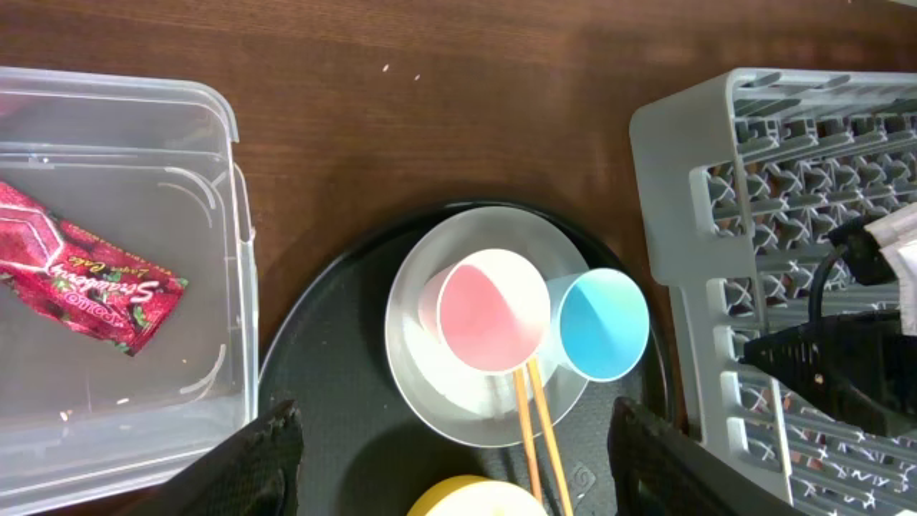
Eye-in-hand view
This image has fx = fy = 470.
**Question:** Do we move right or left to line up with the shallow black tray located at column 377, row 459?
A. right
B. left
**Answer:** B. left

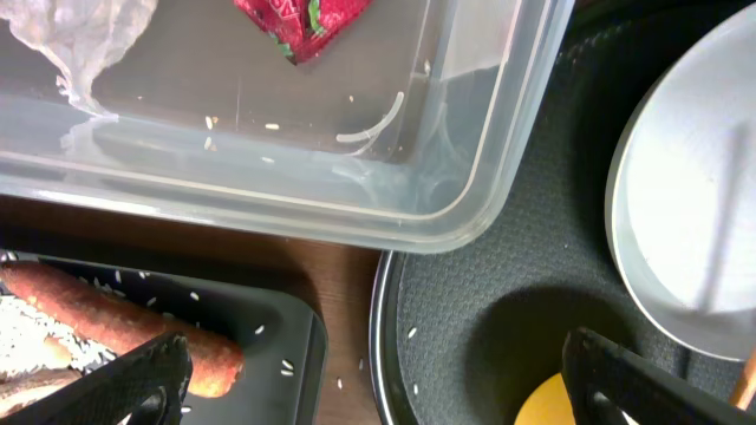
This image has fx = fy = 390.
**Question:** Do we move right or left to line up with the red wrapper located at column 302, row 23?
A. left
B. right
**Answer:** A. left

